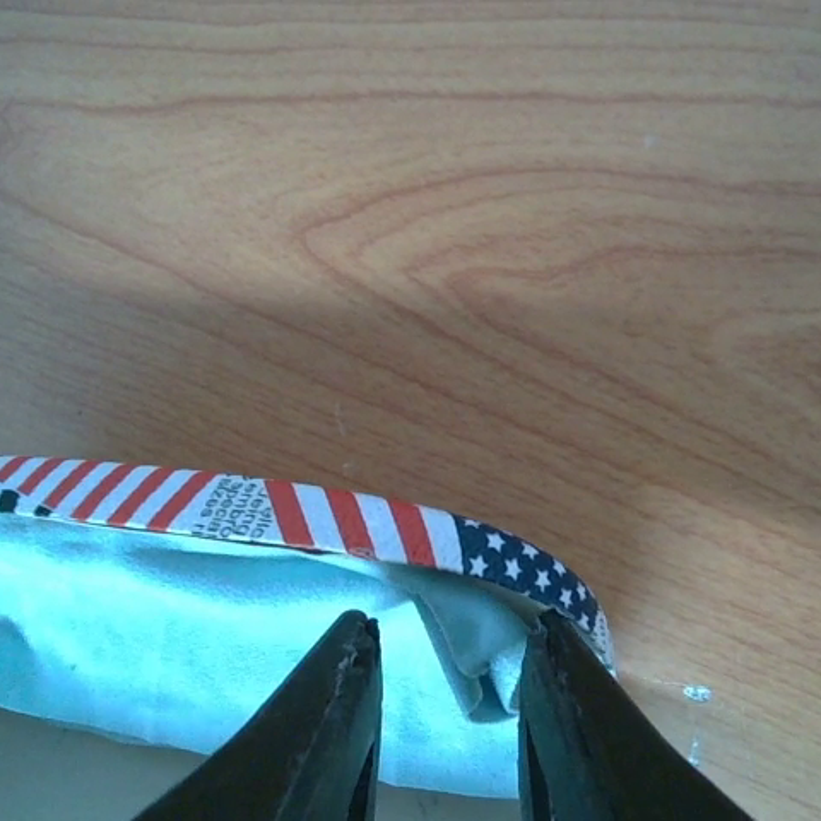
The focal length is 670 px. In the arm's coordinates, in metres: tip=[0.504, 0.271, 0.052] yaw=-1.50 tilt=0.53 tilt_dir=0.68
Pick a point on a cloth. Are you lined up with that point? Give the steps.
Cloth: pixel (476, 659)
Going straight down, the gripper lands at: (461, 623)
Error right in the picture ≈ 0.000 m
Error up in the picture ≈ -0.008 m
Picture right, in the arm's axes = (cos(yaw), sin(yaw)) = (cos(-1.50), sin(-1.50)) = (0.071, -0.997)
Picture up, in the arm's axes = (-sin(yaw), cos(yaw)) = (0.997, 0.071)
Move = error right * picture right + error up * picture up = 0.000 * (0.071, -0.997) + (-0.008) * (0.997, 0.071) = (-0.008, -0.001) m
New position = tip + move = (0.504, 0.271) + (-0.008, -0.001) = (0.496, 0.270) m
Length of the move = sqrt((-0.008)^2 + (-0.001)^2) = 0.008 m
Lined up (within 0.02 m)? 0.008 < 0.02, so yes
